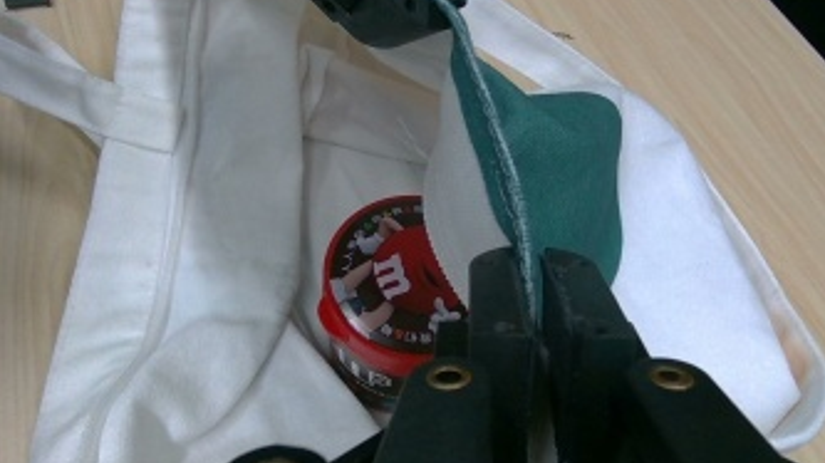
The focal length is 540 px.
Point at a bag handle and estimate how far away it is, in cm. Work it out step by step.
Pixel: (11, 55)
Endpoints: (49, 112), (75, 61)
Apparent size = sqrt((75 - 49)**2 + (112 - 61)**2) = 57 px
Physical size ~ 2.6 cm
Depth = focal length * physical size / apparent size = 540 * 2.6 / 57 = 24.6 cm
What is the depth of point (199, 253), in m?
0.23
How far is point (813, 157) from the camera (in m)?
0.37
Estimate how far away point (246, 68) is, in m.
0.27
